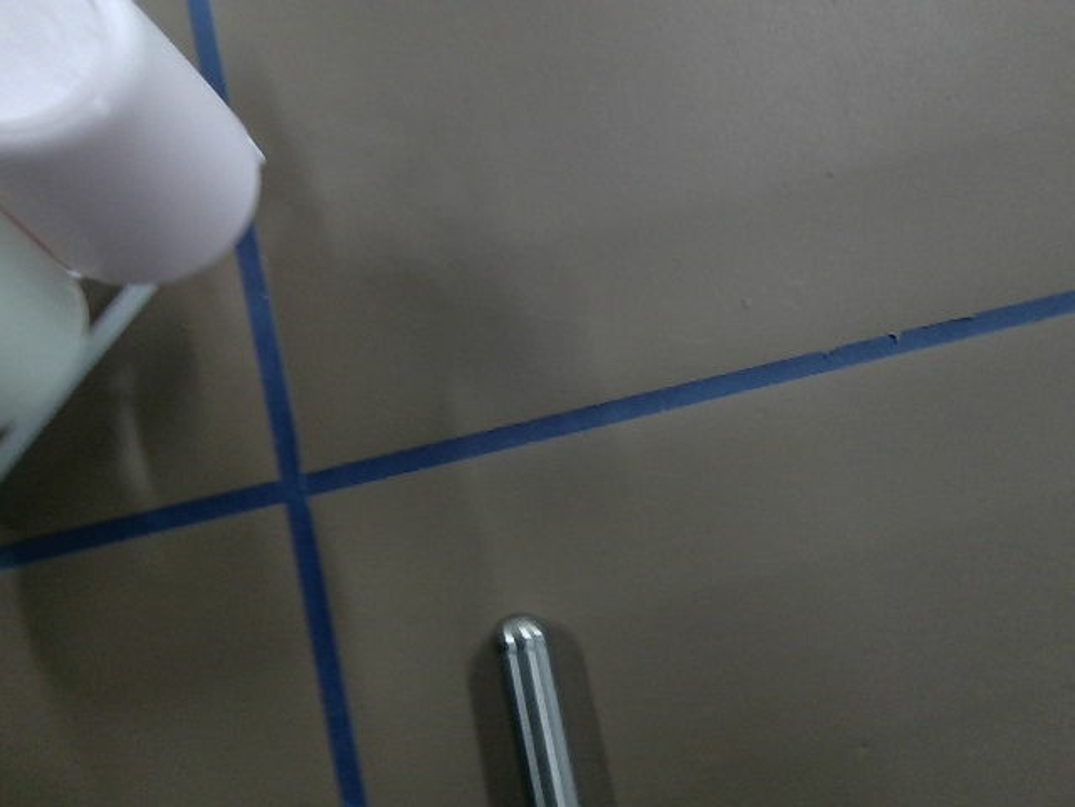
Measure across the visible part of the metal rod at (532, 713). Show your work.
Actual size ≈ 1.7 cm
Opposite edges: (515, 717), (557, 709)
Size in pixels = √((557 − 515)² + (717 − 709)²) = 43 px
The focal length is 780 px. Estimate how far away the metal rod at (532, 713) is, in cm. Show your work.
Depth = focal length × actual size ÷ size in pixels = 780 × 1.7 ÷ 43 = 30.8 cm
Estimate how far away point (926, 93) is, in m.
0.35
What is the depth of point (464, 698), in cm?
31.8
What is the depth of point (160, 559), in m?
0.32
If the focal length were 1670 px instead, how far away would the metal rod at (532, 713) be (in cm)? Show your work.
Depth = focal length × actual size ÷ size in pixels = 1670 × 1.7 ÷ 43 = 66.0 cm
